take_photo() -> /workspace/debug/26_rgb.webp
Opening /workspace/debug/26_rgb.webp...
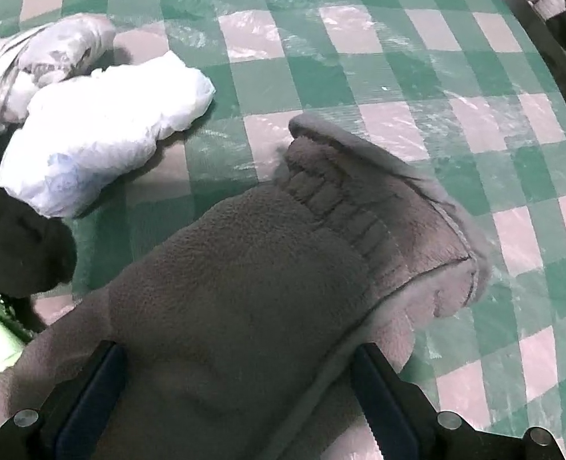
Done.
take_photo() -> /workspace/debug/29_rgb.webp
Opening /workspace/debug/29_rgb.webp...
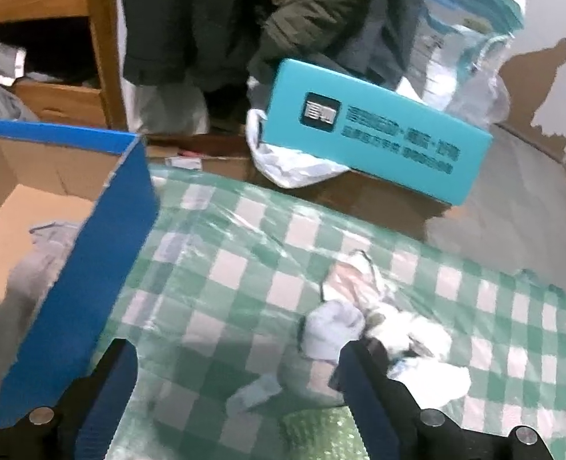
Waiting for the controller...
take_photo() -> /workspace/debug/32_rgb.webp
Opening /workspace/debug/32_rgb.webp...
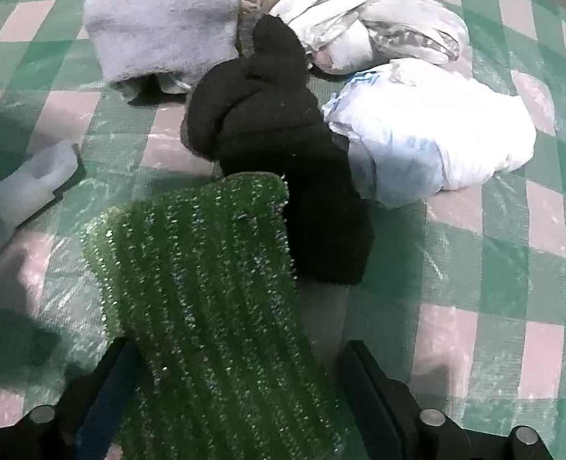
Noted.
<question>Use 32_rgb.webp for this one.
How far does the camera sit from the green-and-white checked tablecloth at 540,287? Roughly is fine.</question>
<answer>Looks like 134 mm.</answer>
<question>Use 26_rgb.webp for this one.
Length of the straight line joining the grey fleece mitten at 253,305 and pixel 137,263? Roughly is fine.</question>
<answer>I get 41 mm.</answer>
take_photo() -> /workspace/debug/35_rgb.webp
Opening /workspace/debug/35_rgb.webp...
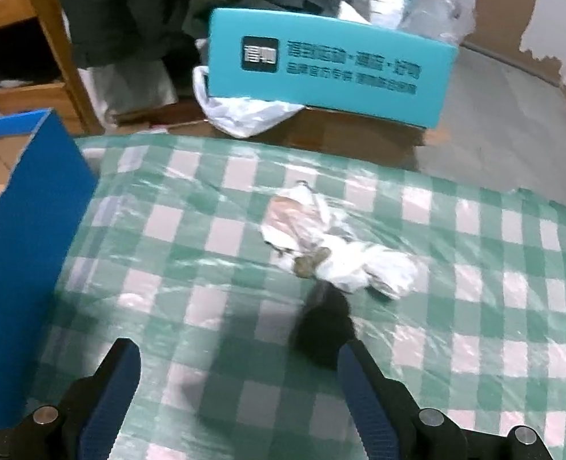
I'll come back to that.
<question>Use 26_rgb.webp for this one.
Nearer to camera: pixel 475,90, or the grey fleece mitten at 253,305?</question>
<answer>The grey fleece mitten at 253,305.</answer>
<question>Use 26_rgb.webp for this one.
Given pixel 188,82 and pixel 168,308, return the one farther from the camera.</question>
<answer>The more distant is pixel 188,82.</answer>
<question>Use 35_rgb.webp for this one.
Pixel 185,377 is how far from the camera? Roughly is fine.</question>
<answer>Estimated at 255 mm.</answer>
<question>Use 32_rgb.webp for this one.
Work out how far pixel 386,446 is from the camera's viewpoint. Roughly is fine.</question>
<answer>Looks like 70 mm.</answer>
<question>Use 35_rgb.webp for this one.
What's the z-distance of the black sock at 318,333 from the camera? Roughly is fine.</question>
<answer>Looks like 253 mm.</answer>
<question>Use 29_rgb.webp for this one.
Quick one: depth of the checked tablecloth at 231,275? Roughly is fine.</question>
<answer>That's 336 mm.</answer>
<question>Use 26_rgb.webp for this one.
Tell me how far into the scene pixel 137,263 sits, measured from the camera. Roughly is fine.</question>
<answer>Roughly 110 mm from the viewpoint.</answer>
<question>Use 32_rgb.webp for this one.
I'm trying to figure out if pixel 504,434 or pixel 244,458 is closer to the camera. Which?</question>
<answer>Pixel 244,458 is closer to the camera.</answer>
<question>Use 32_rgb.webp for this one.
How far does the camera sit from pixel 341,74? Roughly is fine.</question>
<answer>Close to 142 mm.</answer>
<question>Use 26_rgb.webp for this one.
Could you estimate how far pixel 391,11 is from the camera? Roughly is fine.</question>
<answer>It's roughly 189 mm from the lens.</answer>
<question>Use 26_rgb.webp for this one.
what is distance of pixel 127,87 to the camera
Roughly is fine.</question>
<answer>Estimated at 118 mm.</answer>
